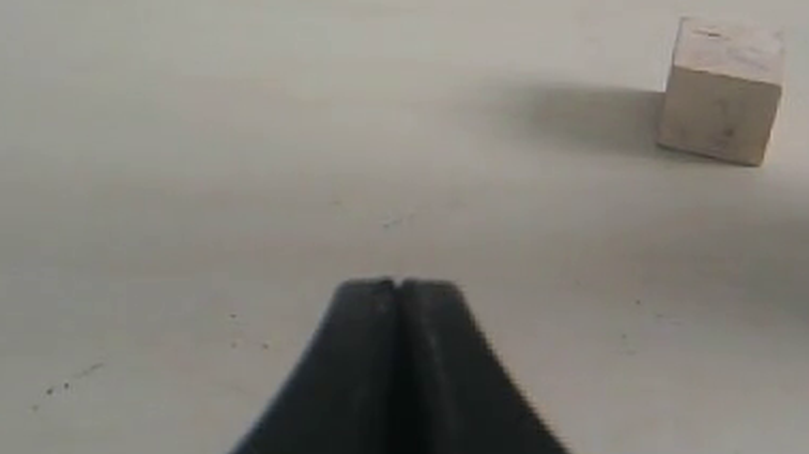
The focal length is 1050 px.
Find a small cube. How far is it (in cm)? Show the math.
Position in the image: (722, 103)
Edges: (710, 155), (737, 25)
Span in pixels = sqrt((737 - 710)^2 + (155 - 25)^2) = 133 px
Actual span ≈ 5.2 cm
Distance from the camera = focal length * actual span / span in pixels = 1050 * 5.2 / 133 = 41.1 cm
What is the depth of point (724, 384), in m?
0.33
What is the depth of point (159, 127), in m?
0.42
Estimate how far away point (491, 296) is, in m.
0.35
